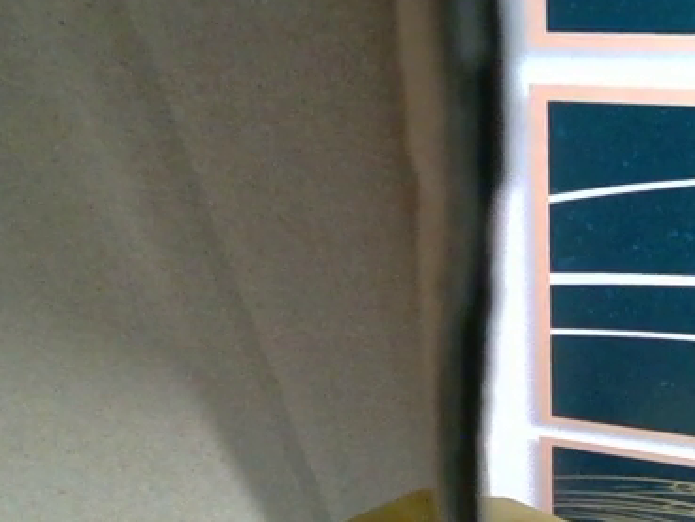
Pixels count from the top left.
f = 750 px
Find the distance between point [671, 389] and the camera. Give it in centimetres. approx. 55.5 centimetres
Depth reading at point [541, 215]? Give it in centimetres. approx. 48.6 centimetres
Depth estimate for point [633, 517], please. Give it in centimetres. approx. 68.6 centimetres
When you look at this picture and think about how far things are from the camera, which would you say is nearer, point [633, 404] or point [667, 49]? point [667, 49]
